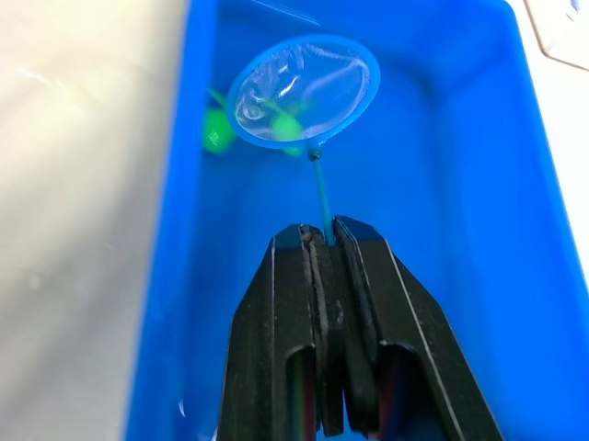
How far from the camera would you say point (65, 58) is? [centimeters]
20.0 cm
Who's farther from the camera here, point (117, 299) or point (535, 127)?
point (535, 127)
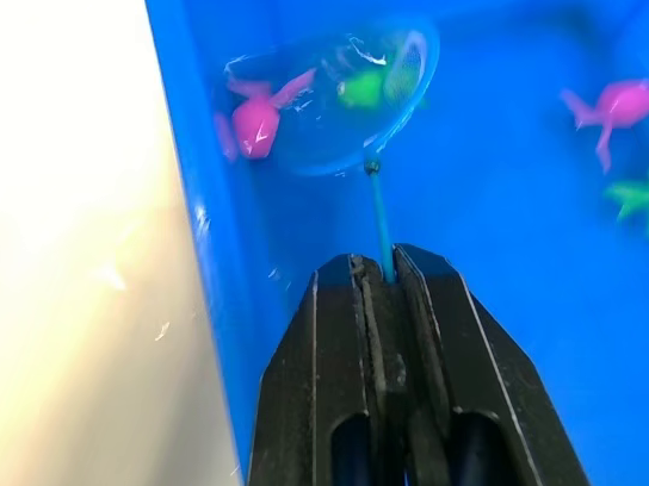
How far from the camera would you say point (286, 338) is? [centimeters]
6.7 cm
Who's farther from the camera here, the green fish near (363, 87) or point (384, 428)?
the green fish near (363, 87)
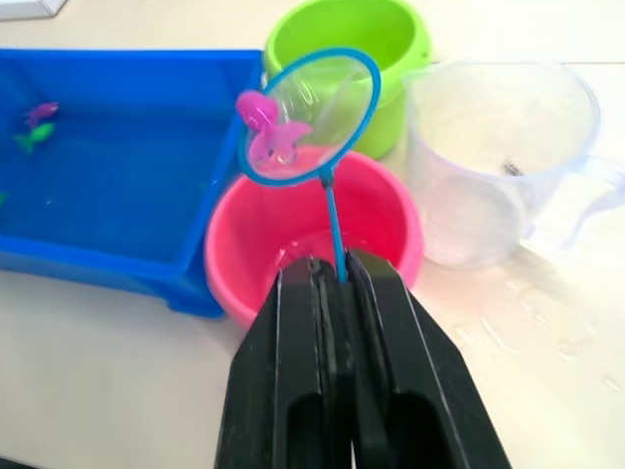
How far from the camera would you say the pink fish near (41, 112) is? [centimeters]
39.0 cm
Who's farther from the camera here, point (567, 342) or point (261, 175)?
point (567, 342)
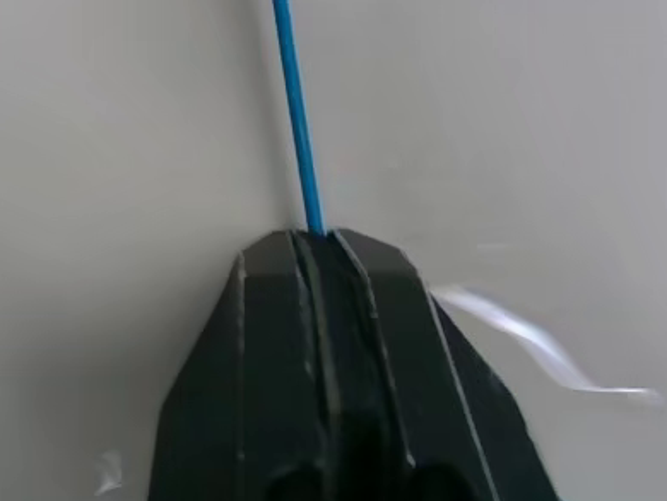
How far from the camera would you say point (512, 327) is? [centimeters]
10.6 cm
Who's farther from the camera here, point (426, 111) or point (360, 271)?
point (426, 111)
